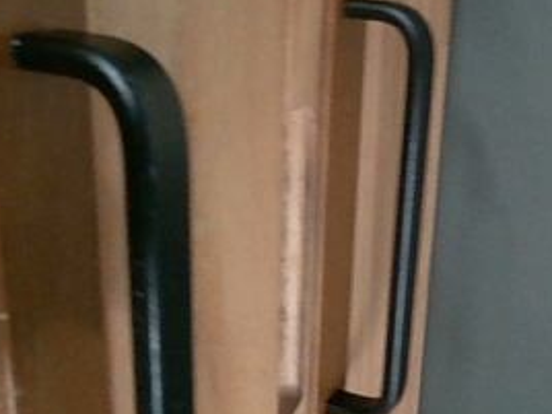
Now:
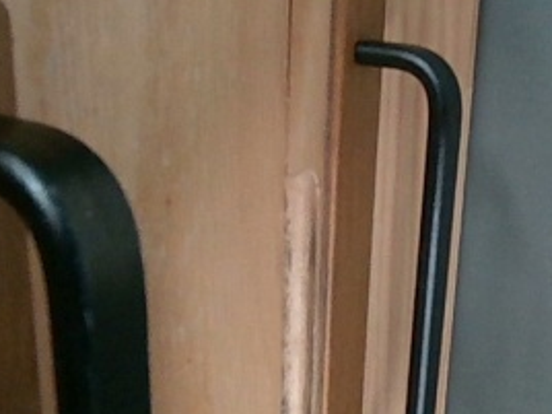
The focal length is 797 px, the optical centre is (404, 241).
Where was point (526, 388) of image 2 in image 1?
[496, 319]
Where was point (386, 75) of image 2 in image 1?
[370, 29]
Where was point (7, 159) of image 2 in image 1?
[94, 57]
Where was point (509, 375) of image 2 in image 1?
[482, 309]
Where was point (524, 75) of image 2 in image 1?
[494, 35]
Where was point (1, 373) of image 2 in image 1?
[74, 233]
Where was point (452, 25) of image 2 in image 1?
out of view
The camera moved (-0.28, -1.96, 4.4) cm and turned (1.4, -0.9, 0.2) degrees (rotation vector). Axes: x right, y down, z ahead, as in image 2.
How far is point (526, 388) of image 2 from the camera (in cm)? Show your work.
In image 1: (496, 319)
Lens distortion: small
Corrected for the turn = (496, 319) rotated by (-1.4, 0.9, -0.2) degrees = (509, 339)
Shift in y = 339 - 388 = -49 px
Pixels from centre = 339 - 241 = 98 px
Depth = (focal length * move down - pixels from centre * move ahead) / shift = (797 * (-1.96) - 98 * 4.4) / (-49) = (-1562.12 - 431.2) / (-49) = -1993.32 / (-49) = 40.7 cm
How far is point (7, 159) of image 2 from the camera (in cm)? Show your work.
In image 1: (94, 57)
Lens distortion: small
Corrected for the turn = (94, 57) rotated by (-1.4, 0.9, -0.2) degrees = (109, 79)
Shift in x = 109 - 7 = 102 px
Pixels from centre = 109 - 404 = -295 px
Depth = (focal length * move right - pixels from centre * move ahead) / shift = (797 * (-0.28) - (-295) * 4.4) / 102 = (-223.16 - (-1298)) / 102 = 1074.84 / 102 = 10.5 cm
